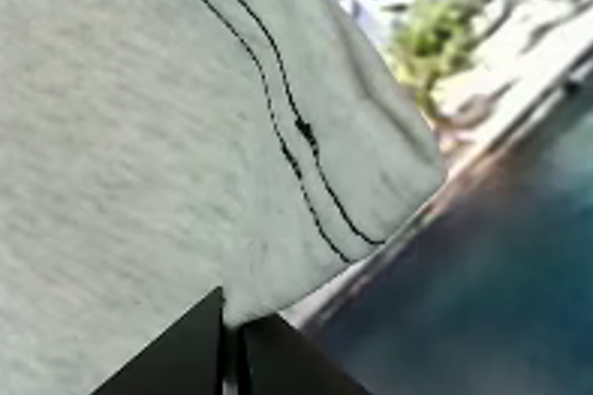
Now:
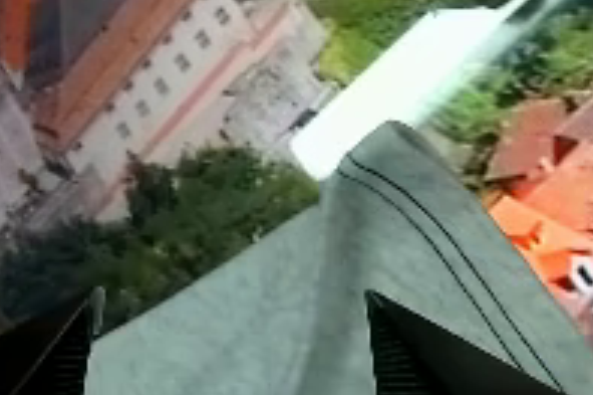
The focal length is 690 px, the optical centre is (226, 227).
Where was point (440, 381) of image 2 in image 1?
on the gripper
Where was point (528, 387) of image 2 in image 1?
on the gripper
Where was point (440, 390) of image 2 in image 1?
on the gripper
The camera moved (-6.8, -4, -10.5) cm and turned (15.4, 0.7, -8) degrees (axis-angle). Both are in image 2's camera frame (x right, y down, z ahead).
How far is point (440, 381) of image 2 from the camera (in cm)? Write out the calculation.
Match in image 1: it moves with the camera, so can't triangulate
Depth ≈ 8.8 cm
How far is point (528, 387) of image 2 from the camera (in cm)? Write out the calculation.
Match in image 1: it moves with the camera, so can't triangulate
Depth ≈ 8.5 cm
